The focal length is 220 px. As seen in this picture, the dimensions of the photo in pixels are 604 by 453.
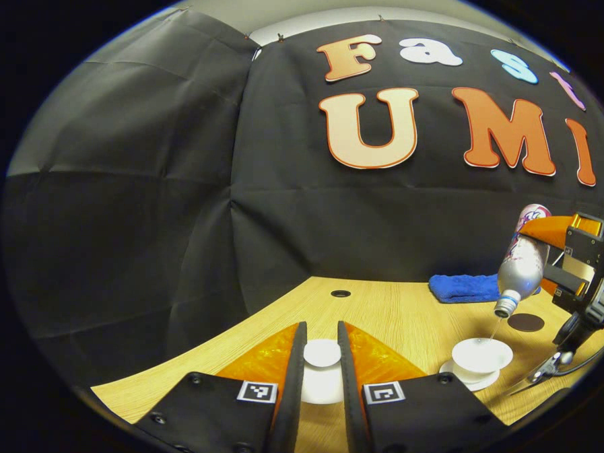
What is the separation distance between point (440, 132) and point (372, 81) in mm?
305

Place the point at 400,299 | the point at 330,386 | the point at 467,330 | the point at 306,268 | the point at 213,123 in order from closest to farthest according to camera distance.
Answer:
the point at 330,386 → the point at 467,330 → the point at 400,299 → the point at 213,123 → the point at 306,268

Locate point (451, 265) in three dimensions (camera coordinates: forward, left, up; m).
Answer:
(0.545, -0.464, -0.135)

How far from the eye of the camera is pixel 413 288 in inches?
22.58

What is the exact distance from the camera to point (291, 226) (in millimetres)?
733

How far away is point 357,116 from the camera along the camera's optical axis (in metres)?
0.591

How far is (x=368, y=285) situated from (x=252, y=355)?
24.35 inches

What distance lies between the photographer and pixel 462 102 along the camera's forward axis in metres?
0.414

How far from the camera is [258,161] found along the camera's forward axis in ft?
2.385

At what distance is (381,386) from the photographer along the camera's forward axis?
0.191 ft

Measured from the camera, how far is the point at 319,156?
26.15 inches

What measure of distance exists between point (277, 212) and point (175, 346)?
595 millimetres

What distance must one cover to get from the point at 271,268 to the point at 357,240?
0.333 metres

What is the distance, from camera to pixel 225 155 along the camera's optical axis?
673mm

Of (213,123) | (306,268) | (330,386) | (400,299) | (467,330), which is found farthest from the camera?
(306,268)

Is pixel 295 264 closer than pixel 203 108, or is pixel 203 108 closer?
pixel 203 108

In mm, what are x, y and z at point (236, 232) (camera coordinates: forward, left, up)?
(744, 236, -23)

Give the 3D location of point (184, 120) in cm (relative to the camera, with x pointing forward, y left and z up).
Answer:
(48.3, 34.5, 34.6)

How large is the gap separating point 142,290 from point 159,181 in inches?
12.08

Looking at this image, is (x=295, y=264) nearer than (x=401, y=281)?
No

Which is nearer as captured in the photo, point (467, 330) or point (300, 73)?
point (467, 330)

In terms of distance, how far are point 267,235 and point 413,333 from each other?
22.37 inches

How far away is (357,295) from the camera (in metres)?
0.564
